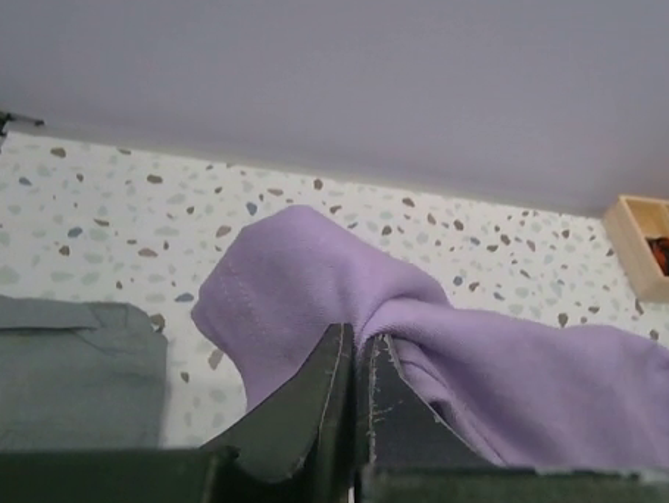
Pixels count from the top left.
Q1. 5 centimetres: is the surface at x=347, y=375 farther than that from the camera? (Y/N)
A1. Y

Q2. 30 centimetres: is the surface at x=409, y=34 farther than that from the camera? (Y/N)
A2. Y

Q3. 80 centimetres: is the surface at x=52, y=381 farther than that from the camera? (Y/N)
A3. N

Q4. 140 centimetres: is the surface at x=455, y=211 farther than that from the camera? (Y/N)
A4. N

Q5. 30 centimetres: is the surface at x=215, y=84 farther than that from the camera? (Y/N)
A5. Y

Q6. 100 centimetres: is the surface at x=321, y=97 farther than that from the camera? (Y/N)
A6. N

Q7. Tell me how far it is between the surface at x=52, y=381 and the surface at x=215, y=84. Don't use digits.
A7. thirty-eight centimetres

